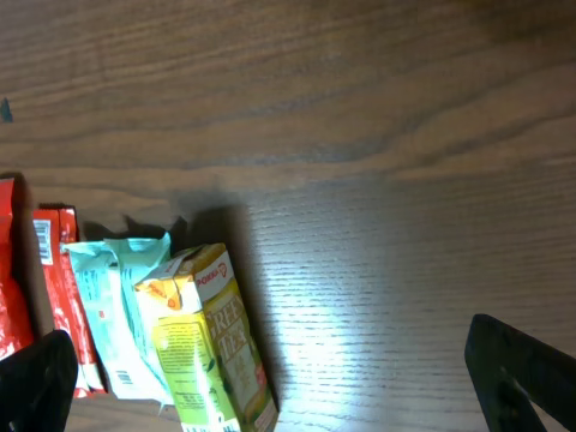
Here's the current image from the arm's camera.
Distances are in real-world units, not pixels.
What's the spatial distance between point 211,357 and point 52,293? ~6.0 inches
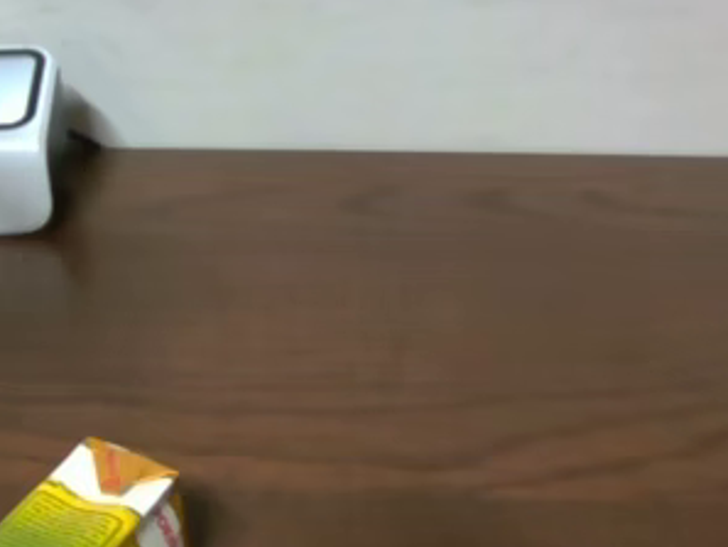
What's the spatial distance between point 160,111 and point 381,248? ~9.0 inches
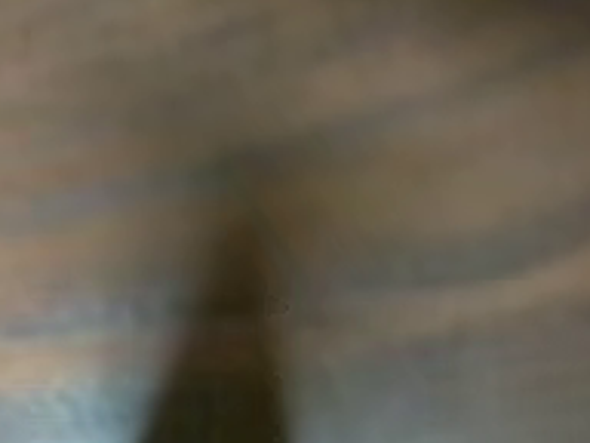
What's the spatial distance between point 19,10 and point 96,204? ~1.9 inches
